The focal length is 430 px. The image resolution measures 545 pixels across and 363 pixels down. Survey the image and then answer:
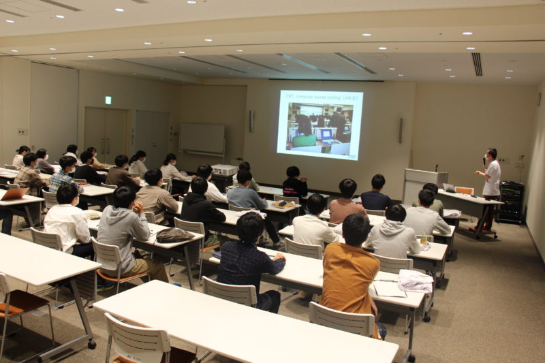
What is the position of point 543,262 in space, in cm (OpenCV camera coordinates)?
(419, 125, 663)

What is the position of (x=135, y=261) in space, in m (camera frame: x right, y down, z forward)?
(-1.31, 0.77, 4.12)

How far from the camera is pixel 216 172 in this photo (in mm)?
9711

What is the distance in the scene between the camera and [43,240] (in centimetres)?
396

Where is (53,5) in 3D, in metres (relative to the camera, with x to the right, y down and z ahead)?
(-2.73, -2.20, 5.34)

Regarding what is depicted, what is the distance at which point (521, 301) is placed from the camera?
5113mm

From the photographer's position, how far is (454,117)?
1098 cm

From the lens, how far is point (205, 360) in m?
3.34

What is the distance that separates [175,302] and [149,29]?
487cm

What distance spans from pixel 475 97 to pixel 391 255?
814 cm

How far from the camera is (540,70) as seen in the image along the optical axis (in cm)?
796

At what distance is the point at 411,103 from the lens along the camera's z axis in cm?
1112

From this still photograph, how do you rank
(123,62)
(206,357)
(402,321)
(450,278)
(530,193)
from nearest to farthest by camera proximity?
(206,357), (402,321), (450,278), (530,193), (123,62)

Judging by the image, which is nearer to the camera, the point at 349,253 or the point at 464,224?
the point at 349,253

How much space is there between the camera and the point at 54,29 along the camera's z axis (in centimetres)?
707

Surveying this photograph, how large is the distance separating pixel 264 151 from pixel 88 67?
5326 millimetres

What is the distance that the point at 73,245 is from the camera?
4.16 metres

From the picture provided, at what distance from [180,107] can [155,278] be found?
11.4 m

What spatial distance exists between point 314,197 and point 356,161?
7.71 meters

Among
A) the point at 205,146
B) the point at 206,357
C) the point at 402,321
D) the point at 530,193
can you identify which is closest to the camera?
the point at 206,357

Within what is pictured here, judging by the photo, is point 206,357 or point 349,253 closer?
point 349,253

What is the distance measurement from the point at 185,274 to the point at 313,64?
18.6 ft

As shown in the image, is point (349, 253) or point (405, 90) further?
point (405, 90)
